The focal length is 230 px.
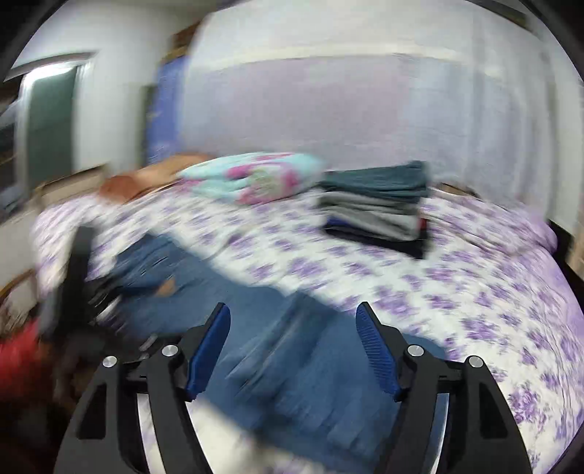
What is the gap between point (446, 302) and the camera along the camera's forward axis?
0.295 metres

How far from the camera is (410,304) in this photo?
29.6 cm

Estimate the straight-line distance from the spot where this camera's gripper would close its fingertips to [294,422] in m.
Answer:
0.098

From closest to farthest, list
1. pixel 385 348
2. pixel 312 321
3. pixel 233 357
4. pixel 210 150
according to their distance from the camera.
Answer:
pixel 385 348 → pixel 233 357 → pixel 312 321 → pixel 210 150

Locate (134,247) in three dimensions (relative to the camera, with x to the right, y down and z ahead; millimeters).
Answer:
(-247, -3, 288)

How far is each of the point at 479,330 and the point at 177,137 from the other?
5.232ft

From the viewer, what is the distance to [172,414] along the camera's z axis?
42 millimetres

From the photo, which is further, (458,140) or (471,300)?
(458,140)

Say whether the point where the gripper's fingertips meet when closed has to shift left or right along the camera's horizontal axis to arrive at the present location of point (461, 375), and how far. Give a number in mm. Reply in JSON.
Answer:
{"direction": "right", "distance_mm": 62}

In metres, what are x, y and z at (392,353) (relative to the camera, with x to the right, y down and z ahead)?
(0.037, 0.039, 0.072)

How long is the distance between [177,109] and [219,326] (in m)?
1.426

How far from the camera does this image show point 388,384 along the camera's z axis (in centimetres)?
6.5

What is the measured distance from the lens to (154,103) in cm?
119.5

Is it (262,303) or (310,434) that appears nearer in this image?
(310,434)

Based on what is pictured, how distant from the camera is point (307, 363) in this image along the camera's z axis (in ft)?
0.606

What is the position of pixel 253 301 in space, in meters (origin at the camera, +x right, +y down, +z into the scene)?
(-0.047, 0.062, 0.258)

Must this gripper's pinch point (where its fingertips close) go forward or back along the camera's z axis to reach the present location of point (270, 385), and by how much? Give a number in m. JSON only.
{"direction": "forward", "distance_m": 0.036}

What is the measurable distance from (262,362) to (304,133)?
0.906 metres

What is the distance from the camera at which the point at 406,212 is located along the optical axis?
0.436 m

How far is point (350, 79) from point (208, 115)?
0.742 meters

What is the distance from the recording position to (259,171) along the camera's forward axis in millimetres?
605

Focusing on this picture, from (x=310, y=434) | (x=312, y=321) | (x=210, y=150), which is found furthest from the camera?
(x=210, y=150)

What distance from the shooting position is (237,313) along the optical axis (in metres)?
0.240

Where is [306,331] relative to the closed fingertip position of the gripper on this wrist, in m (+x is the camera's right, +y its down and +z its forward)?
(0.012, 0.047, 0.087)

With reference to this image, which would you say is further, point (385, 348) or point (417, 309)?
point (417, 309)

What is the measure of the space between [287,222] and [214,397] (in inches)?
17.29

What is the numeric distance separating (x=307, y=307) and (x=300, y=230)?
0.285 m
